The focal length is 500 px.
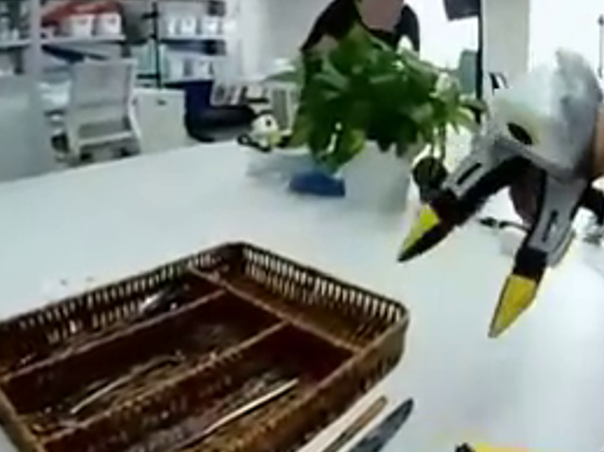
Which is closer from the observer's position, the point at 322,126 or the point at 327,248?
the point at 327,248

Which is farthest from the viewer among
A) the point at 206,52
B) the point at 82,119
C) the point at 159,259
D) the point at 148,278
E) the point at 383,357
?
the point at 206,52

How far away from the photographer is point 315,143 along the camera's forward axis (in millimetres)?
893

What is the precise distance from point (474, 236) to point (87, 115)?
2482 mm

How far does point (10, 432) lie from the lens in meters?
0.303

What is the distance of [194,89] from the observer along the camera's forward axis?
5.230m

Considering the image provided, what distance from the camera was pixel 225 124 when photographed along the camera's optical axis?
1986 mm

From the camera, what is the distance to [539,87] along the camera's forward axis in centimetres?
30.7

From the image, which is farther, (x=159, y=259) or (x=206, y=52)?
(x=206, y=52)

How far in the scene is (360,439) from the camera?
1.235ft

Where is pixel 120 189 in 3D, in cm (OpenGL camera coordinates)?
(-37.7, 7.5, -97.7)

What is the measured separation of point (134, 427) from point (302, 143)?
66.1cm

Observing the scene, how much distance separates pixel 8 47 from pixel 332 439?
210.10 inches

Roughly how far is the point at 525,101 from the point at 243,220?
23.63 inches

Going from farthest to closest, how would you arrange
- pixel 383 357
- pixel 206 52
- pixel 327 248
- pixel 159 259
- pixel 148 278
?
pixel 206 52, pixel 327 248, pixel 159 259, pixel 148 278, pixel 383 357

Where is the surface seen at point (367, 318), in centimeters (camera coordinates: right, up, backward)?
(7.1, -9.6, -51.2)

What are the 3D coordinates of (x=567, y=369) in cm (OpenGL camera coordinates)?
(29.6, -15.2, -46.7)

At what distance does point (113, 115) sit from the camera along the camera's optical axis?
279.0 centimetres

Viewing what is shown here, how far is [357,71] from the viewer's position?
861 millimetres

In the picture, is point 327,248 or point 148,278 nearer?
point 148,278

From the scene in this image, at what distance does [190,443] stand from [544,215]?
31.8 cm

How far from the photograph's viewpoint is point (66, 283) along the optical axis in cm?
58.2

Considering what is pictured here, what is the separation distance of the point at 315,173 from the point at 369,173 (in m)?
0.127
